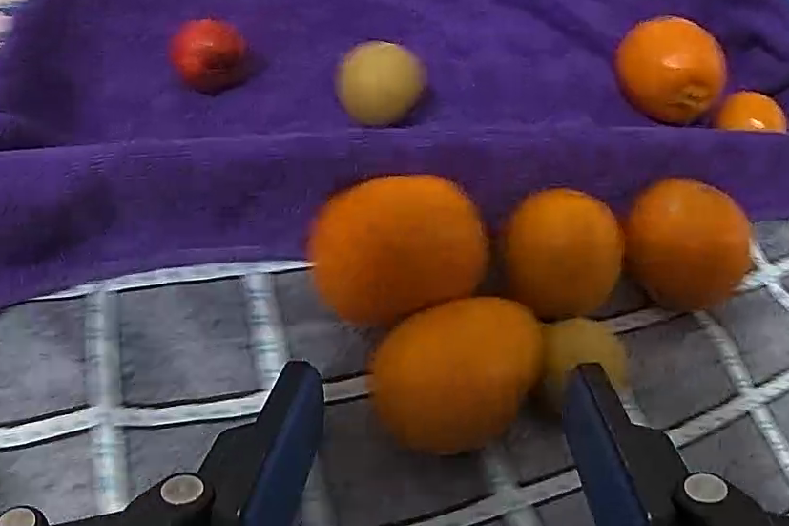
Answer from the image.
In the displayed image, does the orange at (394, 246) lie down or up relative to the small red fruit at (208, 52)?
Down.
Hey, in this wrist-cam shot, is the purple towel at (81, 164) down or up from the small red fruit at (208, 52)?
Down.
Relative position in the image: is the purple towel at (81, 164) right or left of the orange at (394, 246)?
Left.
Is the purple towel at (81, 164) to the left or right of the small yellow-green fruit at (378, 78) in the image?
Left.
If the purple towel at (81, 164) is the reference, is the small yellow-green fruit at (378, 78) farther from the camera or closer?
Farther.
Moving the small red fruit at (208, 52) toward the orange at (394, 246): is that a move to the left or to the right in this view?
Right.
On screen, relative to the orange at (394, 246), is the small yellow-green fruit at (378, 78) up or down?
Up.
